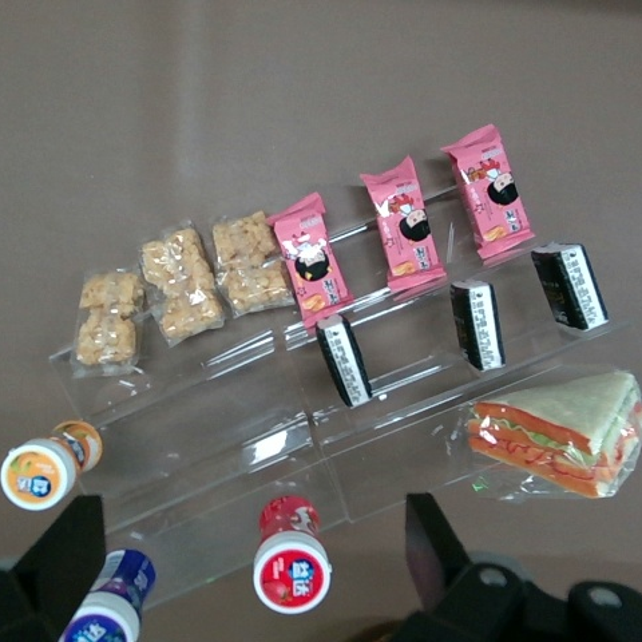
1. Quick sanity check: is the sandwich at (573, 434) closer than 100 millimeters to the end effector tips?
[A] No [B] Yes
A
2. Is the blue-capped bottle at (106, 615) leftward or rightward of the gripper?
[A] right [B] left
B
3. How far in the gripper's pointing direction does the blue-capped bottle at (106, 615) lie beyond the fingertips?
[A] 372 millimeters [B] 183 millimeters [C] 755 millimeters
B
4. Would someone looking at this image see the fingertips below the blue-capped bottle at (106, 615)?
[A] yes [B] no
B
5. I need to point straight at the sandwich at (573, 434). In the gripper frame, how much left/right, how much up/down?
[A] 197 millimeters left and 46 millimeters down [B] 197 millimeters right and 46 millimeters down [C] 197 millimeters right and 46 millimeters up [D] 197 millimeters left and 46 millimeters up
B
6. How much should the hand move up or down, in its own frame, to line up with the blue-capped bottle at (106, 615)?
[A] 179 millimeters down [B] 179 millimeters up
A
